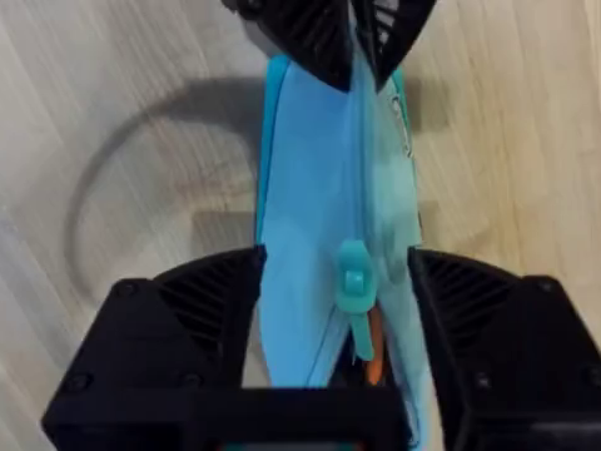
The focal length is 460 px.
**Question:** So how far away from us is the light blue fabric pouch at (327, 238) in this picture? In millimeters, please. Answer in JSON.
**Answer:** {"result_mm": 223}

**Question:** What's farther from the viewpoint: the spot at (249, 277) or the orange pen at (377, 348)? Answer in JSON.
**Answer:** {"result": "orange pen at (377, 348)"}

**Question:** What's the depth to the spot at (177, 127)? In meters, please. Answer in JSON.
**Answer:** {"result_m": 0.267}

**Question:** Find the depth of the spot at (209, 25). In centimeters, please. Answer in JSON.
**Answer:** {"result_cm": 25.4}

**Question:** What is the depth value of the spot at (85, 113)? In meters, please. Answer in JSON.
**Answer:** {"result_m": 0.261}

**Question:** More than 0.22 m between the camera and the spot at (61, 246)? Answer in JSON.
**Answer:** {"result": true}

